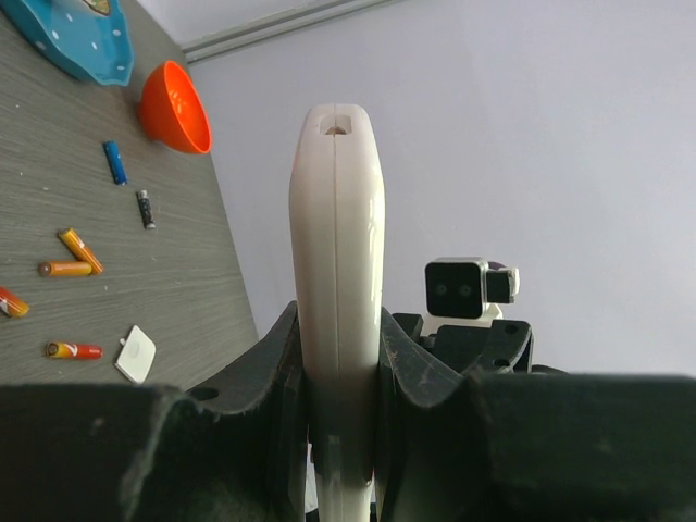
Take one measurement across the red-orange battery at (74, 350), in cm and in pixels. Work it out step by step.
Physical span: about 4.0 cm
Edges: (46, 349), (102, 351)
Span in pixels = sqrt((102 - 46)^2 + (351 - 349)^2) = 56 px
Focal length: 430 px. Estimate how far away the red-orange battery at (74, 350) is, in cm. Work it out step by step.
Distance from the camera = focal length * physical span / span in pixels = 430 * 4.0 / 56 = 30.7 cm
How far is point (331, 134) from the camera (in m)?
0.09
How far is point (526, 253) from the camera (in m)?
0.74
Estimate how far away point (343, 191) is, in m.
0.07
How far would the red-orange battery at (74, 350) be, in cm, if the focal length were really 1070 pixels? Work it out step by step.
Distance from the camera = focal length * physical span / span in pixels = 1070 * 4.0 / 56 = 76.4 cm
